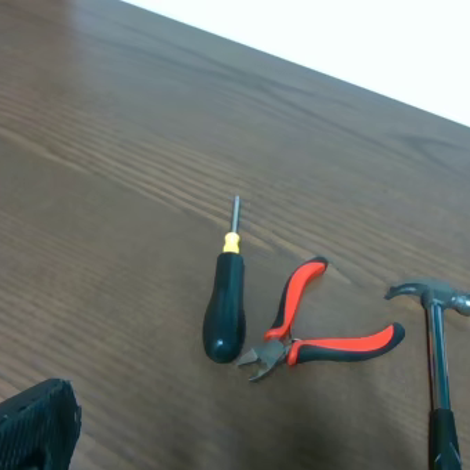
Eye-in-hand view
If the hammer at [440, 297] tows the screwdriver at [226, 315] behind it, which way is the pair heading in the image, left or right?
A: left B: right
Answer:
B: right
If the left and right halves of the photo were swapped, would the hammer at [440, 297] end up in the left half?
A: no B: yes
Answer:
B: yes
